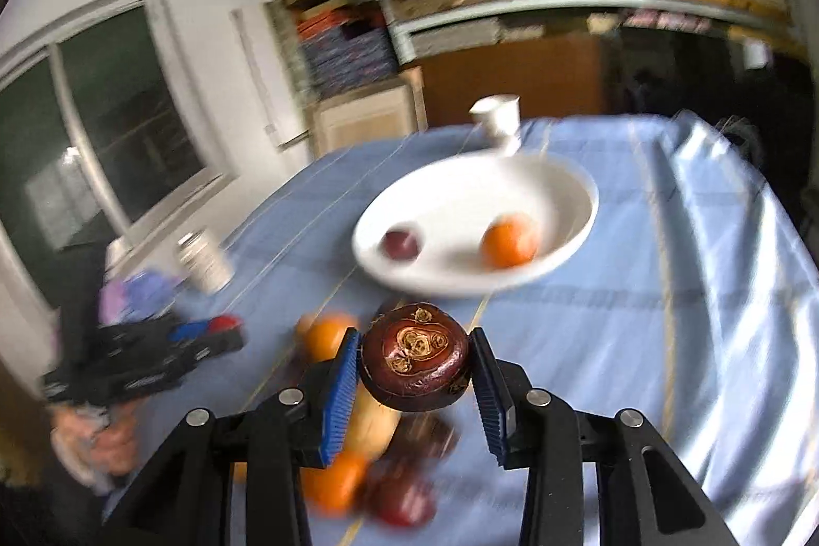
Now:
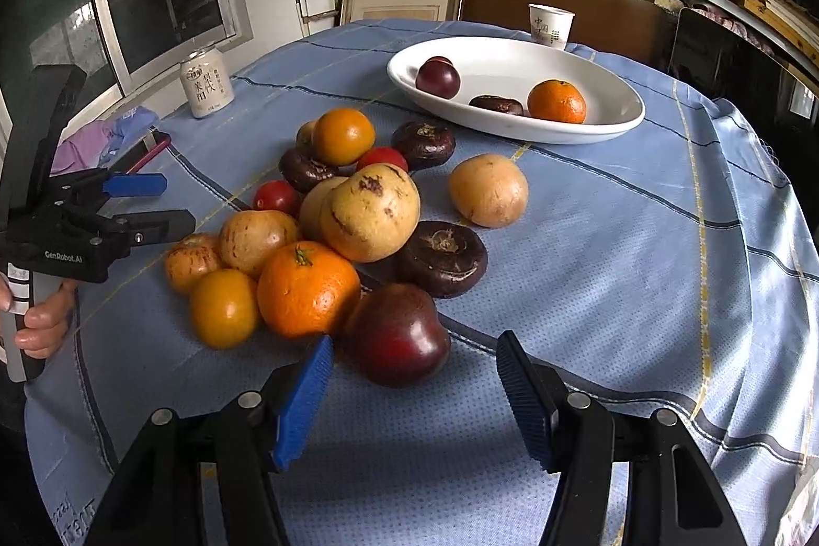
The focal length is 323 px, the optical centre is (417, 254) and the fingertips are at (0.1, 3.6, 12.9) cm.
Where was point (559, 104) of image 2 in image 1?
[508, 249]
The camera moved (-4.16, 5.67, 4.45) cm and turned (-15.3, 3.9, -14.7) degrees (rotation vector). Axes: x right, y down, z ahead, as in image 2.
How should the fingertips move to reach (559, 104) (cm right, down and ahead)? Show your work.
In image 1: (508, 249)
Lens distortion: too large to triangulate
Depth by eye ≈ 20.5 cm
Right of the camera ≈ 10.7 cm
Down from the camera ≈ -11.2 cm
Offset = (right, down, depth) - fingertips = (10.7, -11.2, 20.5) - (0.1, 3.6, 12.9) = (10.6, -14.8, 7.6) cm
Between the fingers? no
